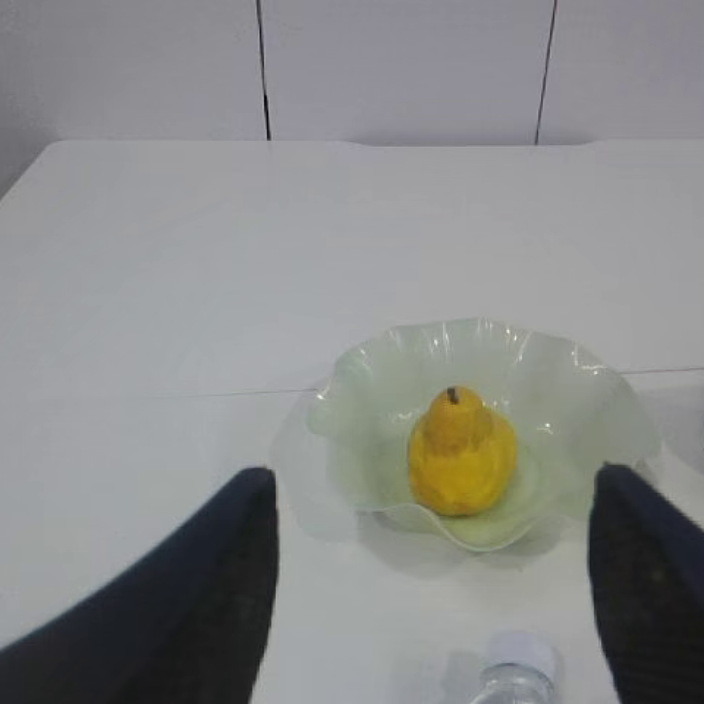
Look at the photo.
**Question:** which direction should the robot hand go, and how much, to face the bottle at pixel <518, 673> straight on
Give it in inches. Reply in plain English.
**Answer:** Shift it 1.6 inches right and 7.4 inches down.

**Question:** how much further forward from fingertips to the yellow pear at pixel <464, 446>
Give it in inches. Reply in plain English.
**Answer:** About 10.5 inches, forward only.

**Question:** How far forward, along the gripper's axis, is the bottle at pixel <518, 673> from the tips of the jaws (inches)? Reply in plain English.
**Answer:** 5.8 inches from the fingertips.

**Question:** The yellow pear at pixel <464, 446>: left or right of the hand? Reply in plain English.
**Answer:** From what I can see, right.

